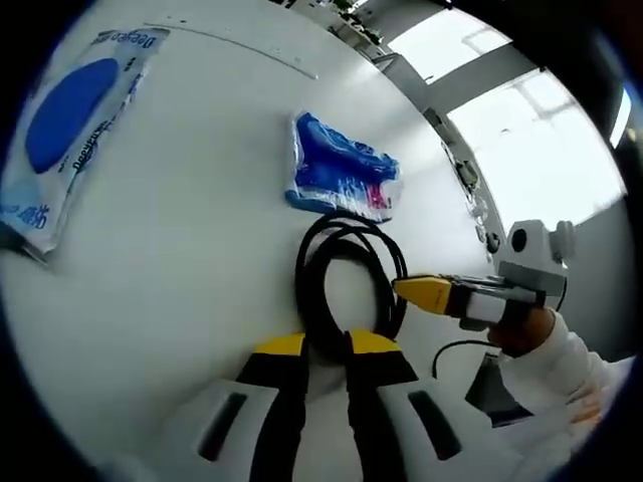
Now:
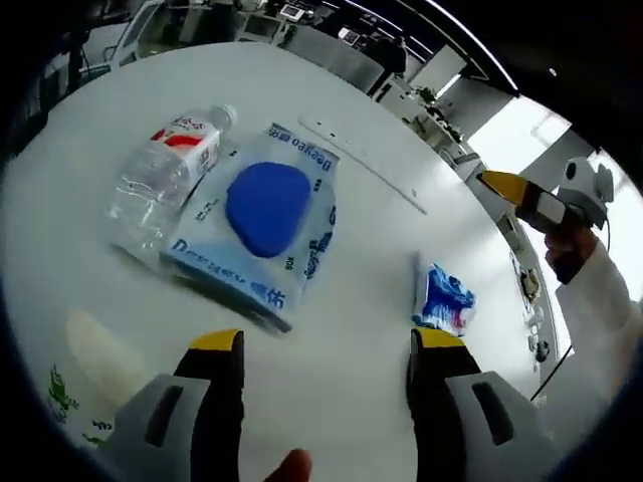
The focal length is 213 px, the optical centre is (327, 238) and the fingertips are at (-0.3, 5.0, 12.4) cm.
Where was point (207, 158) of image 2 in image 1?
out of view
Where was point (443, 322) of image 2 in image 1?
[349, 200]
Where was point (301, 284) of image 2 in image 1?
[67, 184]
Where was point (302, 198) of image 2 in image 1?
[104, 83]
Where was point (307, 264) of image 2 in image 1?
[81, 153]
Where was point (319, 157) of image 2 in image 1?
[141, 37]
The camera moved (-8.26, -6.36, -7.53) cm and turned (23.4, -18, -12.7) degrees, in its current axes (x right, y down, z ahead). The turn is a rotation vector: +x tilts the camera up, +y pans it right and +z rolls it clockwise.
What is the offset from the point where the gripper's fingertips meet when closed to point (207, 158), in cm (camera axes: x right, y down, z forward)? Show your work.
Match in image 1: out of view, so can't triangulate
Estimated depth ≈ 14.3 cm
Right of the camera ≈ -9.7 cm
Down from the camera ≈ -6.5 cm
Offset = (right, down, depth) − fingertips = (-9.7, -6.5, 14.3) − (-0.3, 5.0, 12.4) = (-9.4, -11.5, 1.9) cm
Between the fingers? no
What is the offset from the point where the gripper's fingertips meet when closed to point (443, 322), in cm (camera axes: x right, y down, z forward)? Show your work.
Match in image 1: (349, 200)
Lens distortion: too large to triangulate
Estimated depth ≈ 24.1 cm
Right of the camera ≈ 15.7 cm
Down from the camera ≈ 11.4 cm
Offset = (right, down, depth) − fingertips = (15.7, 11.4, 24.1) − (-0.3, 5.0, 12.4) = (16.0, 6.4, 11.7) cm
Between the fingers? no
